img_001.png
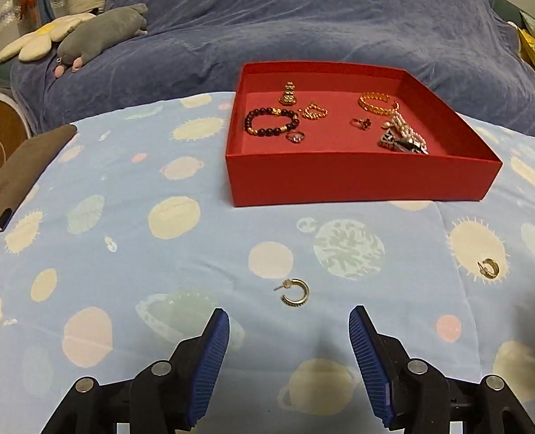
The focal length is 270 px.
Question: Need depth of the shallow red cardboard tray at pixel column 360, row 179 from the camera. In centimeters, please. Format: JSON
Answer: {"result_cm": 20}

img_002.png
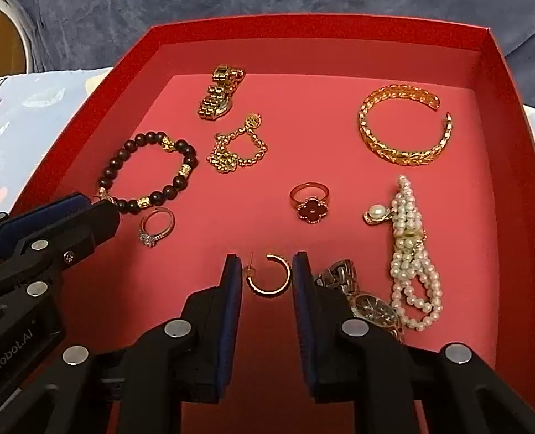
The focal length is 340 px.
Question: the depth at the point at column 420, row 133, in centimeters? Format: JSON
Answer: {"result_cm": 18}

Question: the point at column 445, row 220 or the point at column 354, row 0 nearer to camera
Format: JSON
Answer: {"result": "point at column 445, row 220"}

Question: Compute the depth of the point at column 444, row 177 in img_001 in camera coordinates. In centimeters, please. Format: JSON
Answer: {"result_cm": 19}

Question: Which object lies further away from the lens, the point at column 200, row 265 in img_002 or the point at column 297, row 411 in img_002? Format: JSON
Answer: {"result": "point at column 200, row 265 in img_002"}

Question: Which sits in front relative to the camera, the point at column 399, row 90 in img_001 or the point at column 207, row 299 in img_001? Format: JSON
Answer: {"result": "point at column 207, row 299 in img_001"}

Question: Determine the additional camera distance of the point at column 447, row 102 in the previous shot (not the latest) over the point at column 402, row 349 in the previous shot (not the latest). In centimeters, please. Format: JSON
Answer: {"result_cm": 62}

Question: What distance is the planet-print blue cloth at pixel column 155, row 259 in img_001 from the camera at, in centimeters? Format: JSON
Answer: {"result_cm": 19}

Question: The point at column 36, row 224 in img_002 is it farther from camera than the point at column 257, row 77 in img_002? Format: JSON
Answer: {"result": false}

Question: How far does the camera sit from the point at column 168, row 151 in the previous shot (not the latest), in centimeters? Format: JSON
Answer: {"result_cm": 28}

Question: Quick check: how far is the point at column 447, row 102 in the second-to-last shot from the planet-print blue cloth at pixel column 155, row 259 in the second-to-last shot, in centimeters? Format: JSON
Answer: {"result_cm": 92}

